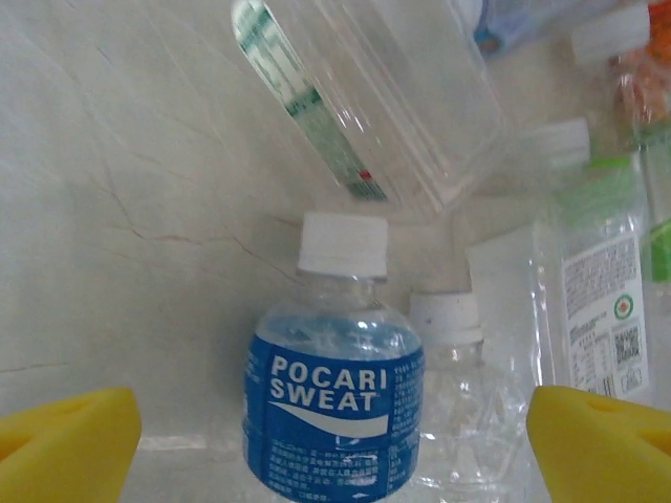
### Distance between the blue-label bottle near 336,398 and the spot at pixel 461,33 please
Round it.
The distance is about 13 cm.

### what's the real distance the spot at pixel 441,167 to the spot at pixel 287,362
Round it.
I'd say 8 cm.

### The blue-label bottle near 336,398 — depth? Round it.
12 cm or so.

